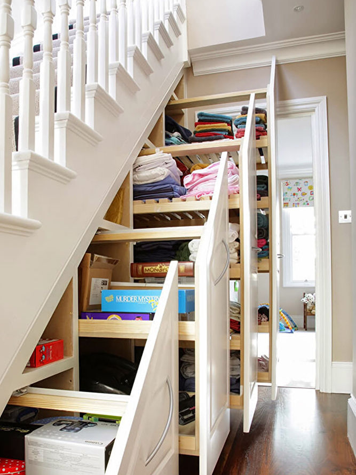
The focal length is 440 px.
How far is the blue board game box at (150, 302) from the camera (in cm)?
142.9
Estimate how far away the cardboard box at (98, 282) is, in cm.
155.6
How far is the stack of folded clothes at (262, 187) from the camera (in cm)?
243.9
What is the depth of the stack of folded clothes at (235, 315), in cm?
213.7
